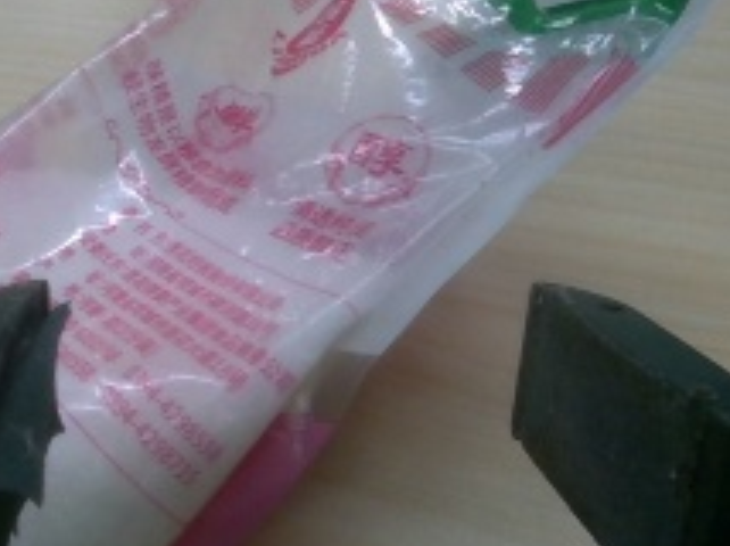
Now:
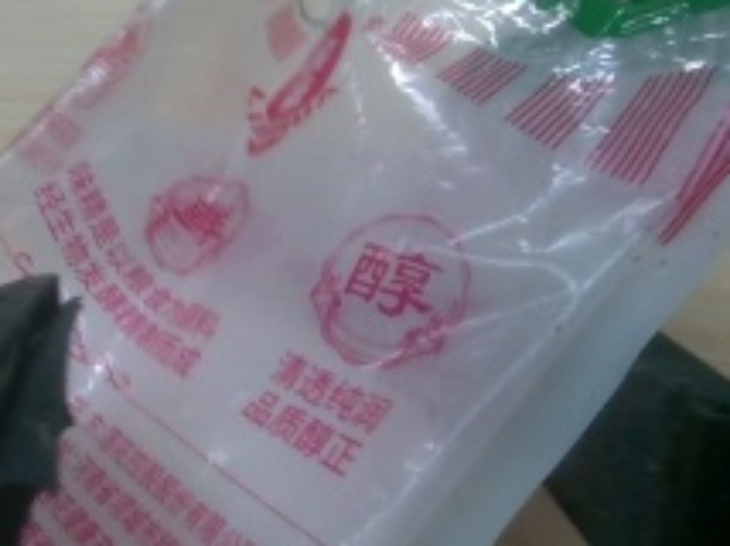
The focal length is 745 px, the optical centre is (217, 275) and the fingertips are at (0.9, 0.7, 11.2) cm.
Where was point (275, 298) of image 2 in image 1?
[292, 167]
